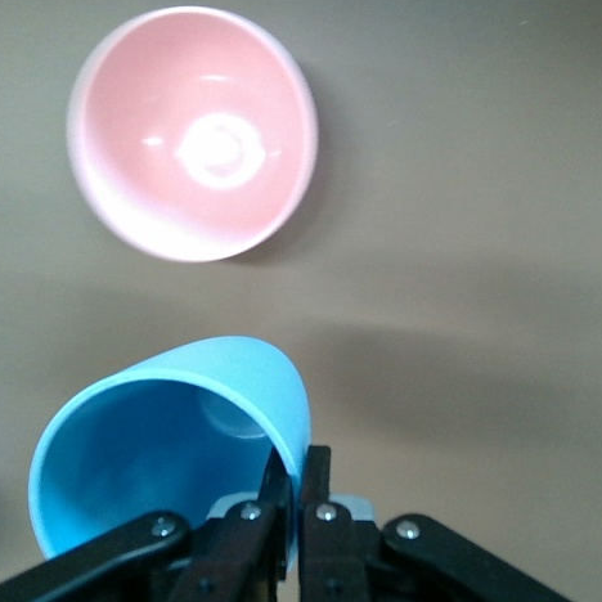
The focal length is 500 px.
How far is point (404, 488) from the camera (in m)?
0.36
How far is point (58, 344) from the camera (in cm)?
35.9
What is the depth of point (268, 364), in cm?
20.0
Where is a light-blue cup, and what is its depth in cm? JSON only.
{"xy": [176, 434], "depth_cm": 20.7}
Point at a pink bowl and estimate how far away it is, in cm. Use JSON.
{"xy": [194, 133], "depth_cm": 30.9}
